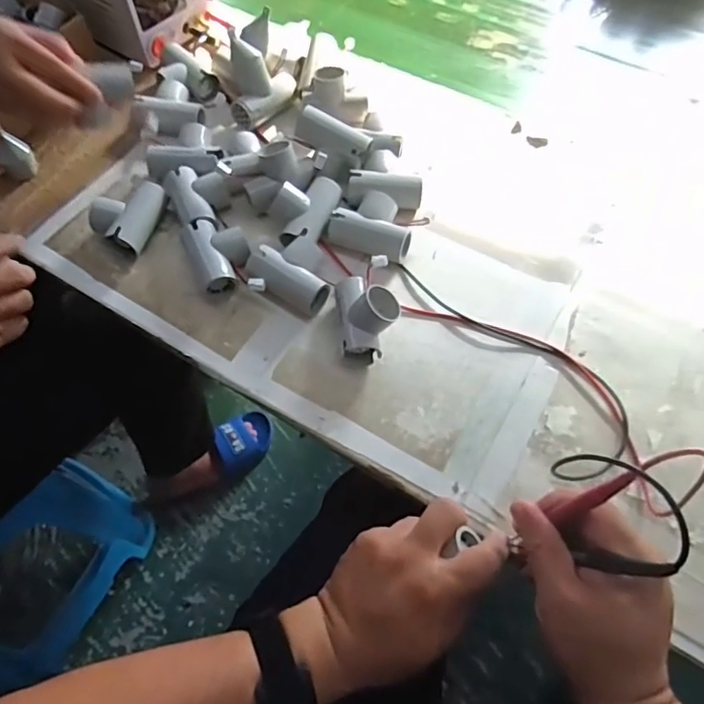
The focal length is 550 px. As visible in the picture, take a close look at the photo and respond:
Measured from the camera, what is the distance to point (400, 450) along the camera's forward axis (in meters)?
0.438

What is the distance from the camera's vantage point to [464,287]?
522 mm

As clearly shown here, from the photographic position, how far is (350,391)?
1.520 ft

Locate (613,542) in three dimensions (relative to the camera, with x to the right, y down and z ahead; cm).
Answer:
(15.3, 11.1, 32.0)

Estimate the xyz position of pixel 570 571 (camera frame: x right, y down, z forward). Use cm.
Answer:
(13.1, 13.1, 32.8)

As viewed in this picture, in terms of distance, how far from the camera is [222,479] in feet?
3.802

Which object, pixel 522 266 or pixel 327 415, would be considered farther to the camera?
pixel 522 266

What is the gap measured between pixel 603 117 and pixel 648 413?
392 millimetres

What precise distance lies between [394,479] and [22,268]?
0.392 metres

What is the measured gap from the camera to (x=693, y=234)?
1.837ft

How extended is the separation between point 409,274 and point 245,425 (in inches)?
30.50

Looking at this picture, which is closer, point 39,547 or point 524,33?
point 524,33

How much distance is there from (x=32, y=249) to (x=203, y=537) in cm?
75.9

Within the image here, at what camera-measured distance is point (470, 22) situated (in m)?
0.759

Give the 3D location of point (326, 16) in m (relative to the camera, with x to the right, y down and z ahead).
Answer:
(-0.036, -0.474, 0.774)

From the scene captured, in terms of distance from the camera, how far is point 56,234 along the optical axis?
0.557 meters

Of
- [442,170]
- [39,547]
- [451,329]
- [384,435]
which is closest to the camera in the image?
[384,435]

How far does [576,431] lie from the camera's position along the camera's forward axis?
1.455 ft

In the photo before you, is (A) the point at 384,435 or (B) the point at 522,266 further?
(B) the point at 522,266

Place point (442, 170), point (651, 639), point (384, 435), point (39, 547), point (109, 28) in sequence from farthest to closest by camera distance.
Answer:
point (39, 547)
point (109, 28)
point (442, 170)
point (384, 435)
point (651, 639)

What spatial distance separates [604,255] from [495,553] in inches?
12.99

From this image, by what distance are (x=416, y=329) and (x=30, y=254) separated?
1.245 feet

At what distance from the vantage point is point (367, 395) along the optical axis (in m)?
0.462
